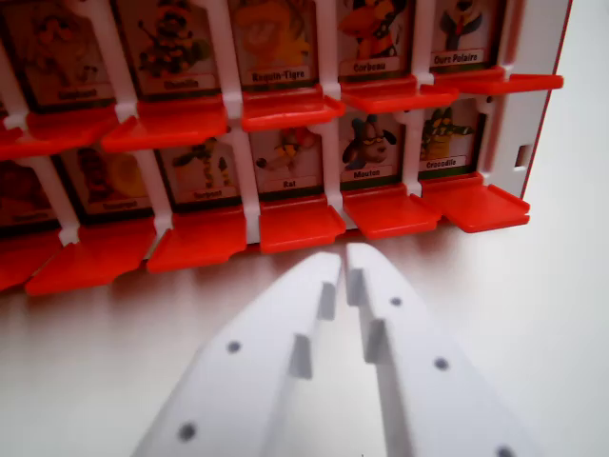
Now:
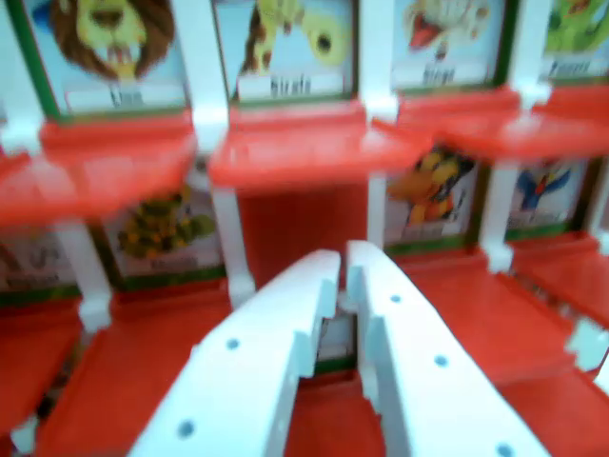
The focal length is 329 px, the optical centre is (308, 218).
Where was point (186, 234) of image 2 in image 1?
[189, 56]
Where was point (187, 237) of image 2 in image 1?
[190, 59]
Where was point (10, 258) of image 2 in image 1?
[60, 71]
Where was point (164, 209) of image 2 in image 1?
[172, 32]
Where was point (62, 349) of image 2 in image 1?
[105, 122]
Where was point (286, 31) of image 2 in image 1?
out of view
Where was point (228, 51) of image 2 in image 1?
out of view
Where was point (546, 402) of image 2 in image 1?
[464, 200]
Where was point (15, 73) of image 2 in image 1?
out of view
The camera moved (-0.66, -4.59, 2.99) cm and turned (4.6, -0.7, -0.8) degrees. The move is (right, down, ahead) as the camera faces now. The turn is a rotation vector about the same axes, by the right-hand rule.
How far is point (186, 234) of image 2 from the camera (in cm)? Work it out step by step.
In image 1: (189, 56)
Lens distortion: small
Without the rotation = (189, 56) rotated by (-4.6, 0.7, 0.8) degrees = (200, 87)
Parallax in y = 87 − 234 = -147 px
Pixels from centre = 87 − 218 = -131 px
Depth = (focal length × move down − pixels from centre × move ahead) / parallax = (329 × (-4.59) − (-131) × 2.99) / (-147) = (-1510.11 − (-391.69)) / (-147) = -1118.42 / (-147) = 7.6 cm
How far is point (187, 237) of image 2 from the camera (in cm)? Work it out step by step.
In image 1: (190, 59)
Lens distortion: small
Without the rotation = (190, 59) rotated by (-4.6, 0.7, 0.8) degrees = (200, 89)
Parallax in y = 89 − 237 = -148 px
Pixels from centre = 89 − 218 = -129 px
Depth = (focal length × move down − pixels from centre × move ahead) / parallax = (329 × (-4.59) − (-129) × 2.99) / (-148) = (-1510.11 − (-385.71)) / (-148) = -1124.4 / (-148) = 7.6 cm
